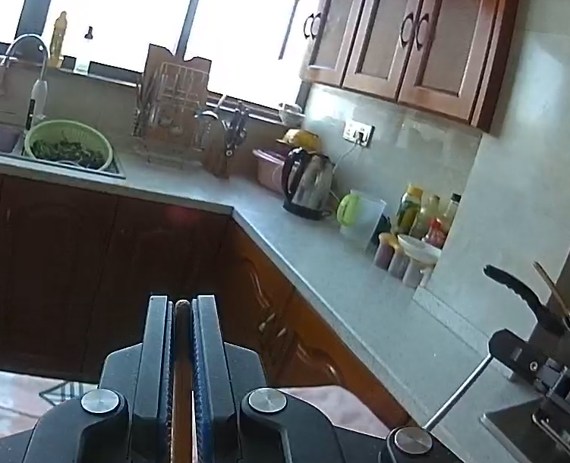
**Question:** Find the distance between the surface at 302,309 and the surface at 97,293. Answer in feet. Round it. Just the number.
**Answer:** 2

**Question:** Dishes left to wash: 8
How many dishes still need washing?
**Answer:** There are 8 dishes left to wash.

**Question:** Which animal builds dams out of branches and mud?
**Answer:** Beavers build dams out of branches and mud.

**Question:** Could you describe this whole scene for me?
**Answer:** This is a kitchen with an L-shaped counter, brown wooden cabinets and bright windows along the back. A sink area with leafy greens is on the left, while a kettle, a pitcher and bottles stand along the wall on the right. Dark gripper fingers holding a thin brown stick reach up from the bottom of the view.

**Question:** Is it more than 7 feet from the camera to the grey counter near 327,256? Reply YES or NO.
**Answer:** NO

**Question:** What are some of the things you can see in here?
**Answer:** I can see a kettle, a green basin of leafy greens, a faucet, some bottles, a knife block and wooden cabinets.

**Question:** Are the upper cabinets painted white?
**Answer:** No, the upper cabinets are brown wood.

